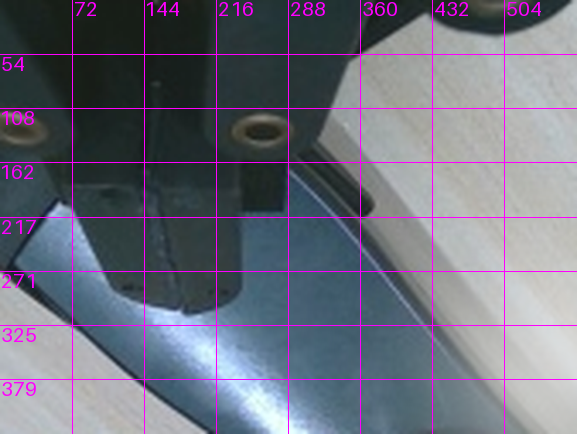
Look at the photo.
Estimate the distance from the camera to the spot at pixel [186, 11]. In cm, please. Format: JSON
{"result_cm": 8}
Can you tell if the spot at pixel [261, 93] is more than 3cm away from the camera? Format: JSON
{"result": true}
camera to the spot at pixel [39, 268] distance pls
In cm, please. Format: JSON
{"result_cm": 12}
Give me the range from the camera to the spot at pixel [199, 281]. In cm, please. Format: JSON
{"result_cm": 9}
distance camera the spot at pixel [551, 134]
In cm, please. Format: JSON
{"result_cm": 13}
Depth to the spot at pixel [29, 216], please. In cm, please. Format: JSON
{"result_cm": 11}
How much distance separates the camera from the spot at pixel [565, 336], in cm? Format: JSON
{"result_cm": 14}
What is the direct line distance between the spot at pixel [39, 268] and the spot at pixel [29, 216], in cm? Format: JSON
{"result_cm": 1}
